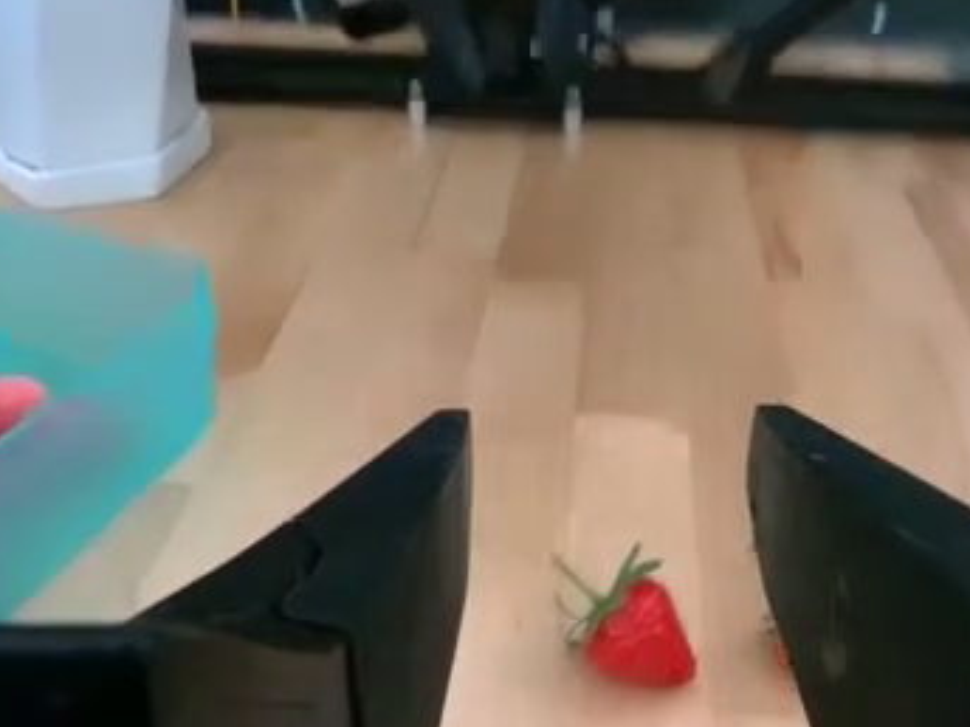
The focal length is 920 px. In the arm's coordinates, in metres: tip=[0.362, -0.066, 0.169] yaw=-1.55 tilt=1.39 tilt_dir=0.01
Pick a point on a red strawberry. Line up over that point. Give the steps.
Red strawberry: pixel (630, 635)
Where the gripper would land: below the image
Gap right in the image ≈ 0.032 m
Gap up in the image ≈ 0.099 m
Image right, in the arm's axes = (cos(yaw), sin(yaw)) = (cos(-1.55), sin(-1.55)) = (0.021, -1.000)
Image up, in the arm's axes = (-sin(yaw), cos(yaw)) = (1.000, 0.021)
Move = gap right * image right + gap up * image up = 0.032 * (0.021, -1.000) + 0.099 * (1.000, 0.021) = (0.100, -0.030) m
New position = tip + move = (0.362, -0.066) + (0.100, -0.030) = (0.462, -0.096) m
Distance to move = sqrt(0.100^2 + (-0.030)^2) = 0.104 m
Lined up to begin with (within 0.02 m)? 0.104 >= 0.02, so no
